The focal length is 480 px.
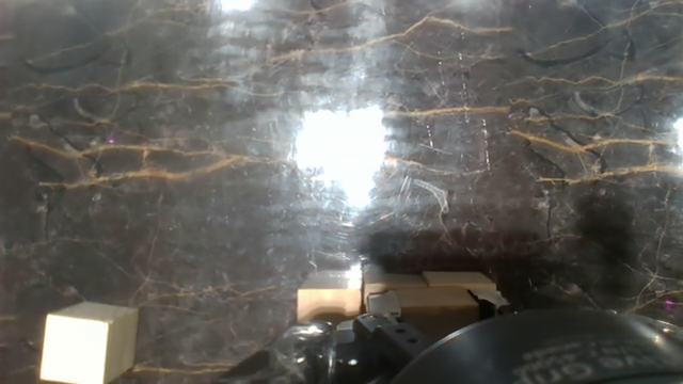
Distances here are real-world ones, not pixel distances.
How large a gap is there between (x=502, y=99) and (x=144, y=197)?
19.1 centimetres

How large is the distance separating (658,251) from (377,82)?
0.547 ft

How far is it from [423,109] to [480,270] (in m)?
0.088

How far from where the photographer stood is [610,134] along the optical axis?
0.247 metres

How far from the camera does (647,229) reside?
24.6 centimetres

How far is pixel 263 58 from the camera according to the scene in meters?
0.252

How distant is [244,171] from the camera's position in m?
0.251

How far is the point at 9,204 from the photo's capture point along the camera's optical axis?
0.831 ft

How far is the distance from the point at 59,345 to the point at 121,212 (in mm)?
68

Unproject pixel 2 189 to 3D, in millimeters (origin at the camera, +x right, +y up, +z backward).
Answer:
(-181, 3, -253)

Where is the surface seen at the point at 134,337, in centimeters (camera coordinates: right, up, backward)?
(-10.9, -7.3, -24.8)

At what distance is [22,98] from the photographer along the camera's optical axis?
25.4 cm

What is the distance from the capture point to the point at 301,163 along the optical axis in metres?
0.250

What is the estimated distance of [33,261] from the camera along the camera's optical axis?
0.253 m

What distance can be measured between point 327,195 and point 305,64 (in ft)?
0.227

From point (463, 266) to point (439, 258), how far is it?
0.043 ft

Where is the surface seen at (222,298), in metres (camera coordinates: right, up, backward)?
(-0.065, -0.053, -0.251)

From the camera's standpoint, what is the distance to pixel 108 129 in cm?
25.3
